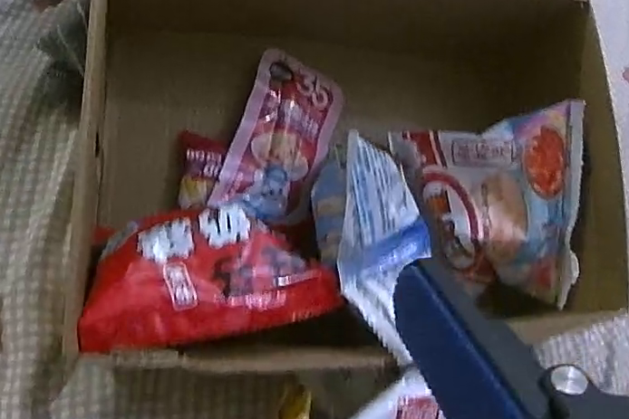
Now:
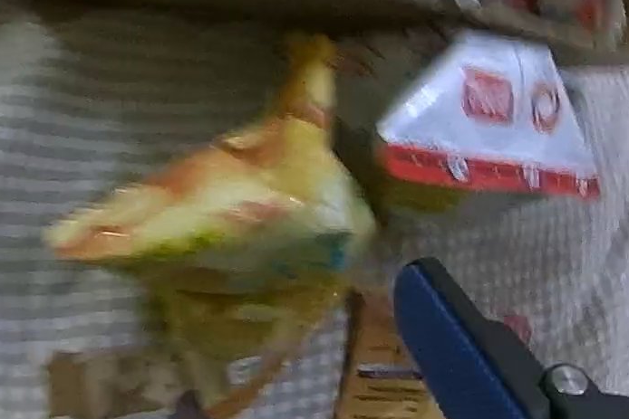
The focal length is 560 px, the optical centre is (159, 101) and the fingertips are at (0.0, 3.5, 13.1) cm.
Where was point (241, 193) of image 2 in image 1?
out of view
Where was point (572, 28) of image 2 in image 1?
[530, 289]
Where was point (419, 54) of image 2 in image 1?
[373, 381]
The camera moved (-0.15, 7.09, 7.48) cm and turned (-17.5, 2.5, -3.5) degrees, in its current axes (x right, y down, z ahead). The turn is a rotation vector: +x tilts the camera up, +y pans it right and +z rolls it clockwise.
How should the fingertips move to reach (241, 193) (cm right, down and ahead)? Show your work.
Same point in image 1: out of view, so can't triangulate
Estimated depth ~ 12.2 cm
Right of the camera = (x - centre x) * depth / focal length = (241 - 159) * 12.2 / 560 = 1.8 cm
Down from the camera = (y - centre y) * depth / focal length = (193 - 101) * 12.2 / 560 = 2.0 cm
Offset = (right, down, depth) - fingertips = (1.8, 2.0, 12.2) - (0.0, 3.5, 13.1) = (1.8, -1.5, -0.9) cm
Is that point where the fingertips would close? maybe
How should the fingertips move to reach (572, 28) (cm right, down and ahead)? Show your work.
Same point in image 1: (530, 289)
Lens distortion: too large to triangulate
Estimated depth ~ 20.9 cm
Right of the camera ~ 19.5 cm
Down from the camera ~ -3.4 cm
Offset = (right, down, depth) - fingertips = (19.5, -3.4, 20.9) - (0.0, 3.5, 13.1) = (19.5, -6.9, 7.8) cm
Is that point where the fingertips would close? no
